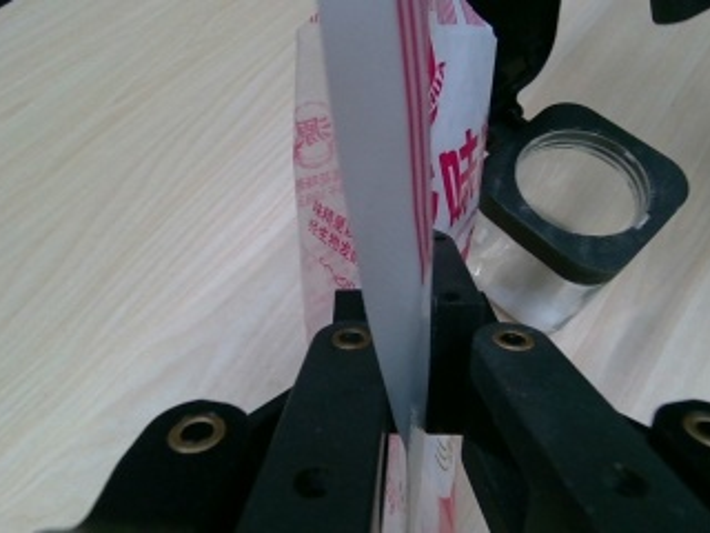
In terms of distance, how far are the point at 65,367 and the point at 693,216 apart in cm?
37.6

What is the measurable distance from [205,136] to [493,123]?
0.674 feet

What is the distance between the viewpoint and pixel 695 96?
331mm

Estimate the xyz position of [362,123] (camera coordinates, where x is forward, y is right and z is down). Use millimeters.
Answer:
(53, 1, -16)

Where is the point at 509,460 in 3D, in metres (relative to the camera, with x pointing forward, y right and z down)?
(0.064, 0.021, 0.026)

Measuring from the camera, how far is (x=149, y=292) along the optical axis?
28.4 cm

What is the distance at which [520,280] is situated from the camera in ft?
0.756

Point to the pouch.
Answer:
(391,167)

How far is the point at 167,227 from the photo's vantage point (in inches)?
11.95

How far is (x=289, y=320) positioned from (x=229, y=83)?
0.645 feet

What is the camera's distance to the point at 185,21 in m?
0.395

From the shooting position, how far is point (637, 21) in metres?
0.369

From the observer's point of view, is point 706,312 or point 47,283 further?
point 47,283

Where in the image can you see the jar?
(566, 209)

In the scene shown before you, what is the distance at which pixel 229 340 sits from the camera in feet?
0.877

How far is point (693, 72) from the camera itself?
34.2 centimetres

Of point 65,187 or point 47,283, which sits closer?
point 47,283

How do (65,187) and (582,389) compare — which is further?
(65,187)

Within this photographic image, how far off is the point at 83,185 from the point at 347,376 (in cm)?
31.7
